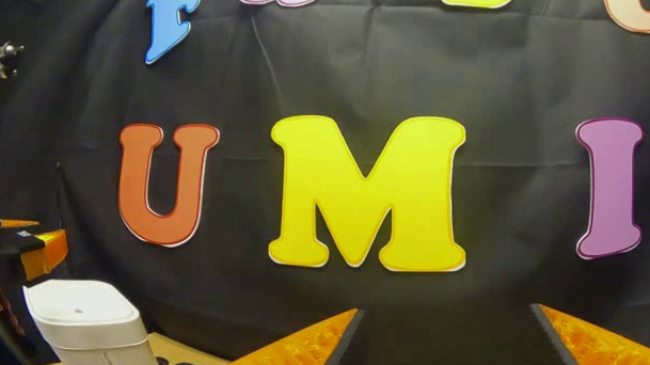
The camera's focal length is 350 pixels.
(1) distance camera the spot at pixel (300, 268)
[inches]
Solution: 24 inches
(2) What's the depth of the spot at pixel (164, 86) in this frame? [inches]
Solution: 30 inches
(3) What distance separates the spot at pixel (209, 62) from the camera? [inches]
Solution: 29 inches
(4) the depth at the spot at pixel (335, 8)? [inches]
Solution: 26 inches
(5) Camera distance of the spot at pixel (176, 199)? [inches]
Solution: 28 inches
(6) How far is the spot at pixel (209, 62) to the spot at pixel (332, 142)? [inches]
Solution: 16 inches
